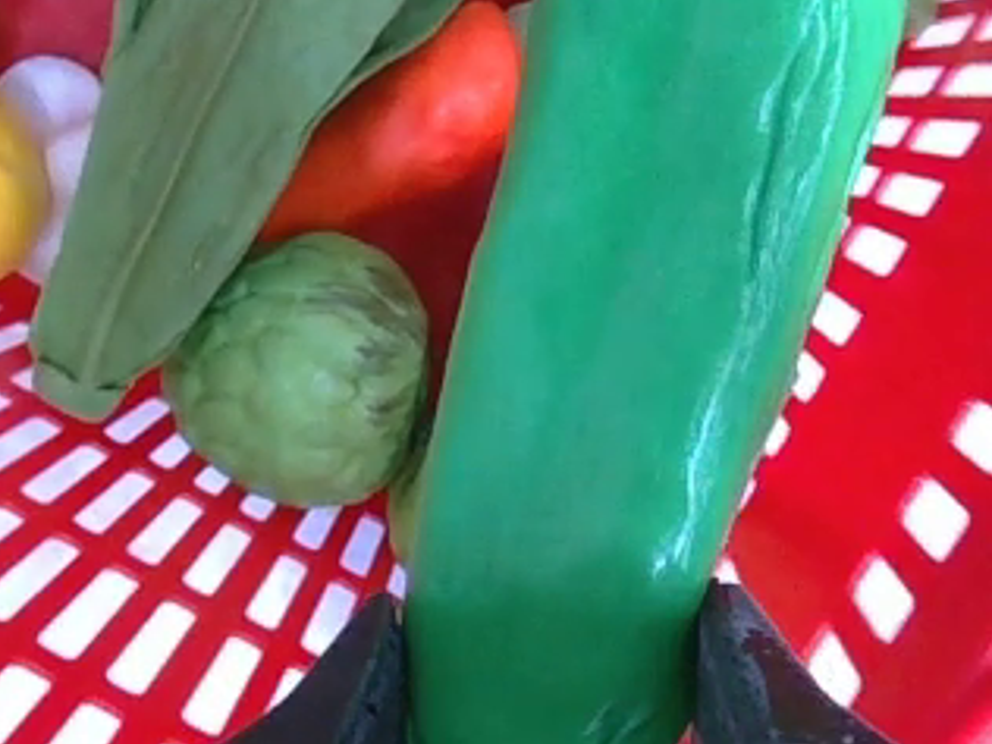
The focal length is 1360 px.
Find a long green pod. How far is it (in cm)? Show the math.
Pixel: (720, 4)
Opposite edges: (484, 237), (807, 316)
Apparent span = sqrt((807 - 484)^2 + (316 - 237)^2) = 333 px
Real span ≈ 3.2 cm
Distance = focal length * real span / apparent span = 1360 * 3.2 / 333 = 13.1 cm
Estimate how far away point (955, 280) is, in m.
0.260
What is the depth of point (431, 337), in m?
0.379
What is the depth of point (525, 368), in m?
0.127
